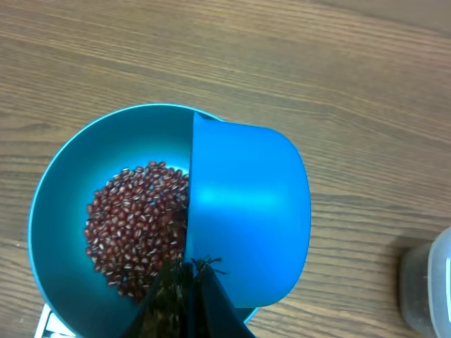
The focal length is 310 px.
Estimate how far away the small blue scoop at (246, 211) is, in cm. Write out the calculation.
Real size: about 4.4 cm
Endpoints: (188, 209), (310, 215)
Apparent size = sqrt((310 - 188)^2 + (215 - 209)^2) = 122 px
Depth = focal length * real size / apparent size = 310 * 4.4 / 122 = 11.2 cm
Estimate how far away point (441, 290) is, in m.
0.234
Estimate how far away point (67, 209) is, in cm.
22.8
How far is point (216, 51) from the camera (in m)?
0.362
